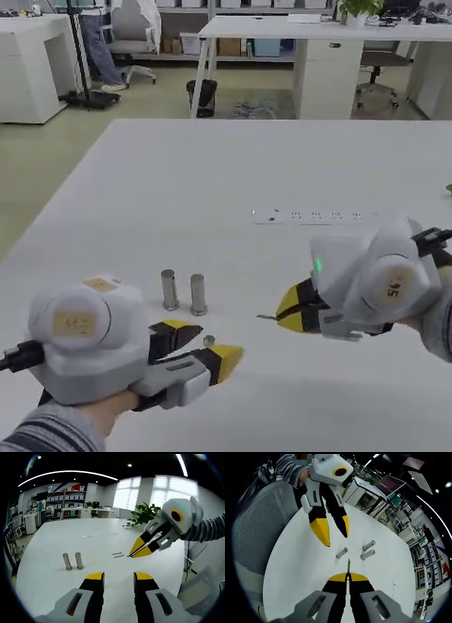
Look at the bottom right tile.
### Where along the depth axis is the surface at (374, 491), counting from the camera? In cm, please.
Approximately 42.2 centimetres.

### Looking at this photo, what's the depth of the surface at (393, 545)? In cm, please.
Maybe 48.2 centimetres.

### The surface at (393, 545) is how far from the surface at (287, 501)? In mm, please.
Just about 700 millimetres.

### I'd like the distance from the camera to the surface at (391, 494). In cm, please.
Close to 127.1 centimetres.

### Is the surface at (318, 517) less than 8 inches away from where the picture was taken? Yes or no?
yes

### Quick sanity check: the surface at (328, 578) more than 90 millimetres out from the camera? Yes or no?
yes

